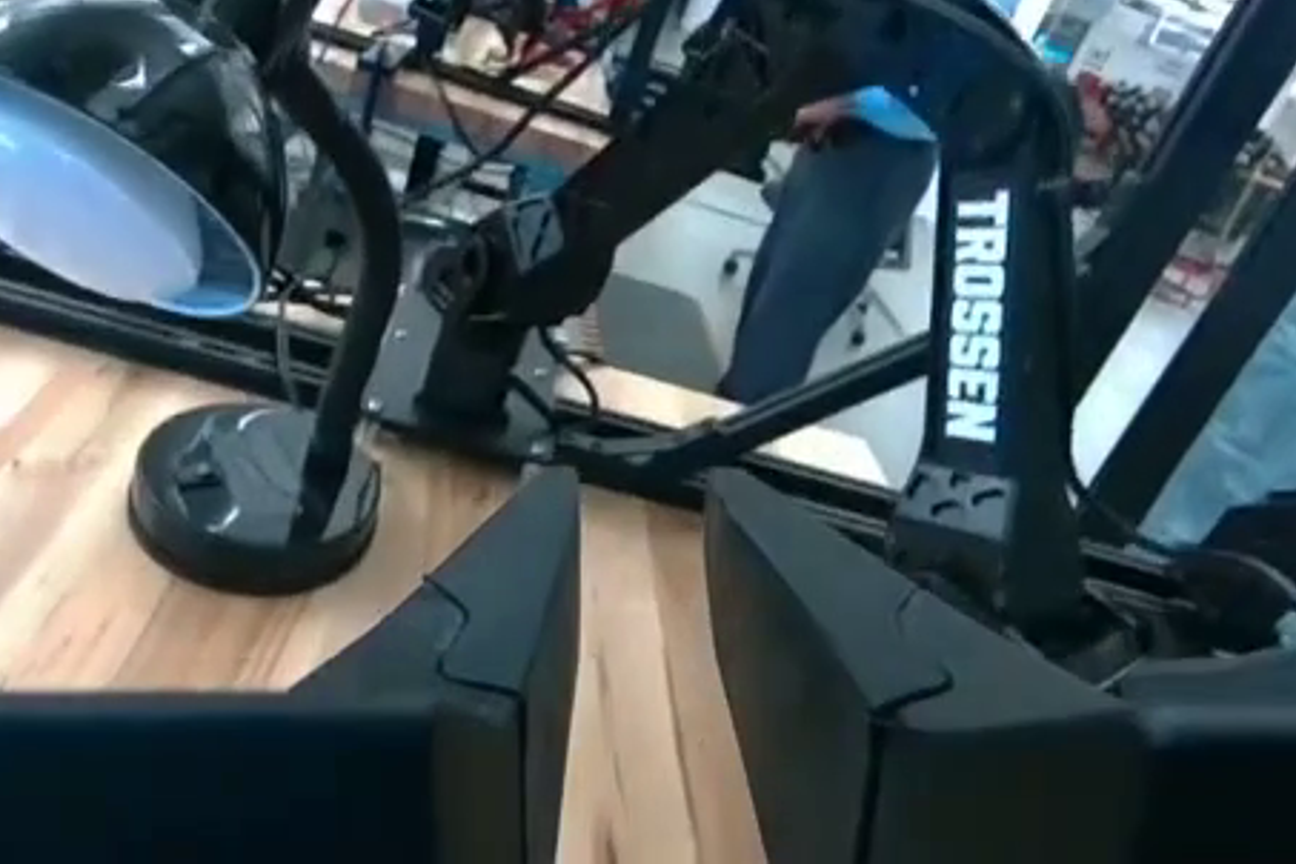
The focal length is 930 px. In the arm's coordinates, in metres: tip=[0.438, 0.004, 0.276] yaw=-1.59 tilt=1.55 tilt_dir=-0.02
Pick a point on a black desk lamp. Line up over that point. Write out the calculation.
Black desk lamp: pixel (193, 150)
Where the gripper would land: below the picture
Error right in the picture ≈ -0.128 m
Error up in the picture ≈ 0.196 m
Picture right, in the arm's axes = (cos(yaw), sin(yaw)) = (cos(-1.59), sin(-1.59)) = (-0.019, -1.000)
Picture up, in the arm's axes = (-sin(yaw), cos(yaw)) = (1.000, -0.019)
Move = error right * picture right + error up * picture up = -0.128 * (-0.019, -1.000) + 0.196 * (1.000, -0.019) = (0.198, 0.124) m
Goal = tip + move = (0.438, 0.004) + (0.198, 0.124) = (0.636, 0.128) m
Length of the move = sqrt(0.198^2 + 0.124^2) = 0.234 m
Lined up before the move (within 0.02 m)? 0.234 >= 0.02, so no
